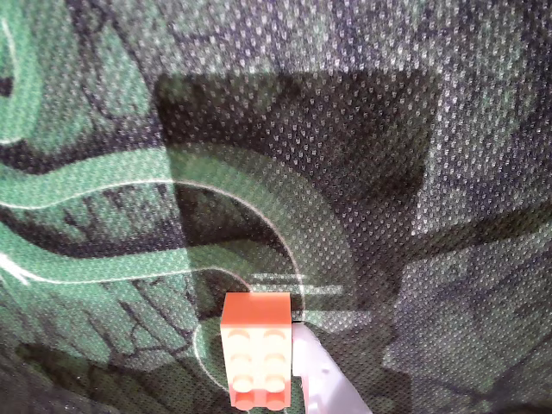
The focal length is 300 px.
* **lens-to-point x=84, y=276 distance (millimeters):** 91
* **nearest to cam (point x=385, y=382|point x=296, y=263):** point x=296, y=263
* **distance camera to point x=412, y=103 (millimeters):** 60
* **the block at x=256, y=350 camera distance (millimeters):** 85
